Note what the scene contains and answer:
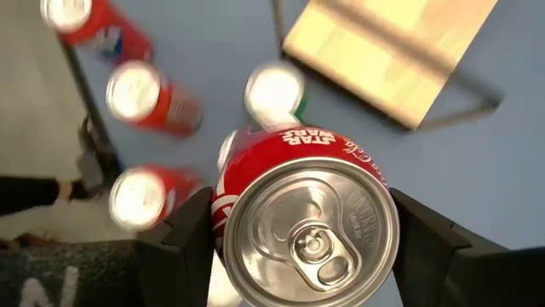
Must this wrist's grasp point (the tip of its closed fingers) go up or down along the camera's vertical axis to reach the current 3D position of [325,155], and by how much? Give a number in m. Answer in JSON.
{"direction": "up", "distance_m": 0.018}

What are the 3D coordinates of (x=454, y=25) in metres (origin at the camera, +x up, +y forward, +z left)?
(0.158, 0.331, -0.217)

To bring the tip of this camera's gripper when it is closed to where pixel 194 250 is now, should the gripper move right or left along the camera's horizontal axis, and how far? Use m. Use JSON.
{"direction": "left", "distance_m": 0.033}

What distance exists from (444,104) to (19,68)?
1.563 meters

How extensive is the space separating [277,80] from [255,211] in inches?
7.87

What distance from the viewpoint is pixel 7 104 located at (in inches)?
44.51

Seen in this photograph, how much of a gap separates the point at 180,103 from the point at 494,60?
411 mm

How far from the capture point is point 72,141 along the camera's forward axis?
1.108 metres

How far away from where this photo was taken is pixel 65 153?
1.095 m

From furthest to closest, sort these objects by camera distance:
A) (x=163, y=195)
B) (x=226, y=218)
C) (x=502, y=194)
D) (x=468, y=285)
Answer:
(x=502, y=194) → (x=163, y=195) → (x=226, y=218) → (x=468, y=285)

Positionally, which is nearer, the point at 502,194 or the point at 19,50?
the point at 502,194

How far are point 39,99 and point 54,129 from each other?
0.149m

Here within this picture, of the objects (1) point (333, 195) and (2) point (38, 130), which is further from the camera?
(2) point (38, 130)

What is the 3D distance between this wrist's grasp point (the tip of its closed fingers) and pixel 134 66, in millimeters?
243

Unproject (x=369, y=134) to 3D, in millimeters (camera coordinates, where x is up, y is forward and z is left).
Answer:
(28, 369, -125)

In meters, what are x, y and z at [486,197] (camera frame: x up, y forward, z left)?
(-0.054, 0.345, -0.267)

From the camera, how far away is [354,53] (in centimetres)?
33.5

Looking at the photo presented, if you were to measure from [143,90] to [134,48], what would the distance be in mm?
127

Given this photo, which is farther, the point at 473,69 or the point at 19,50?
the point at 19,50

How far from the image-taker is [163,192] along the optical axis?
261 mm

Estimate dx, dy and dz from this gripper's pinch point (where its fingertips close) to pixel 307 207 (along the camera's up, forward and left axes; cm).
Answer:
(0.3, -2.9, 0.1)

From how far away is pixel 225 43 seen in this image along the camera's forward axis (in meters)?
0.389

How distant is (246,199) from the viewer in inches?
2.99

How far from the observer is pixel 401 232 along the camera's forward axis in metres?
0.086

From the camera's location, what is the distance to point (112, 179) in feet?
1.161

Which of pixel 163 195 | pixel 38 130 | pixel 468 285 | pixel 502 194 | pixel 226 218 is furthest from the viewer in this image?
pixel 38 130

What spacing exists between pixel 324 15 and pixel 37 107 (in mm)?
1300
